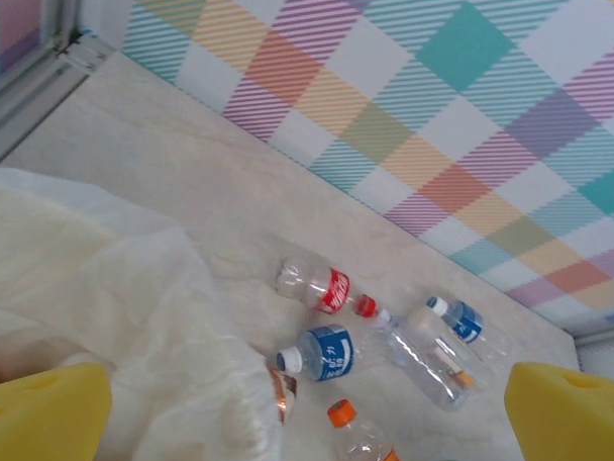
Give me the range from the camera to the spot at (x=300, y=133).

65.7 cm

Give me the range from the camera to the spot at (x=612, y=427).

6.3 cm

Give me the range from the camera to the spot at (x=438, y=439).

58.1 cm

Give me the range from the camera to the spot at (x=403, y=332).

57.7 cm

